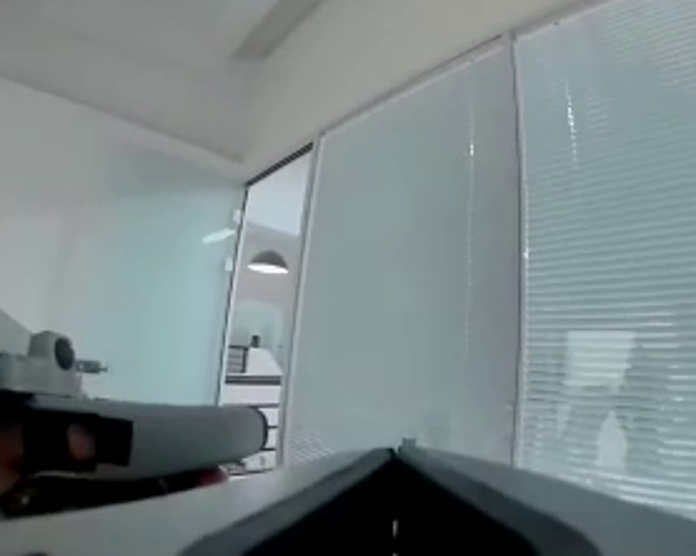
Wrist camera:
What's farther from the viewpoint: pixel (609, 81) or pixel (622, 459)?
Pixel (609, 81).
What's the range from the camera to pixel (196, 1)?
222.0 centimetres.
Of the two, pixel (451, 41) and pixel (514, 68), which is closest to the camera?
Pixel (514, 68).
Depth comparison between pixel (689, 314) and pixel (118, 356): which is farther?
Pixel (118, 356).
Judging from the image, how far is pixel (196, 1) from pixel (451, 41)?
196.2 centimetres.
